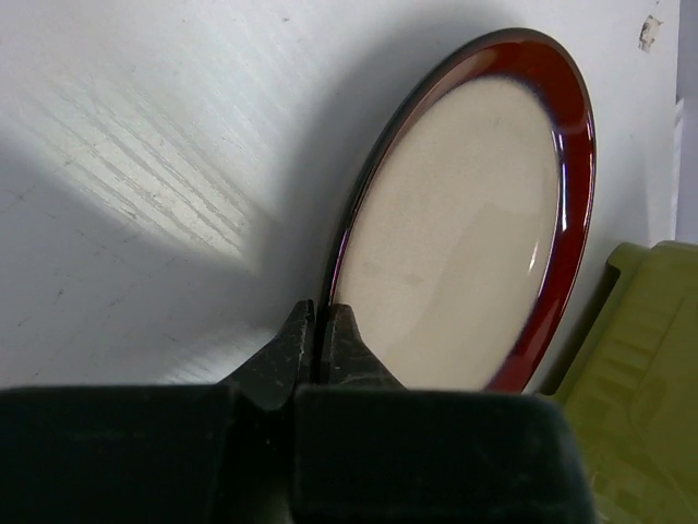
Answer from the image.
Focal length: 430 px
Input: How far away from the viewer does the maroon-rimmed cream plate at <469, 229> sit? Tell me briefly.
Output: The camera is separated from the maroon-rimmed cream plate at <469, 229> by 20.6 cm.
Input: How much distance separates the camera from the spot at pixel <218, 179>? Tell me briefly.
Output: The z-distance from the camera to the spot at pixel <218, 179> is 12.3 cm.
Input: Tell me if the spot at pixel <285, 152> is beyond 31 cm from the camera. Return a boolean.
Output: False
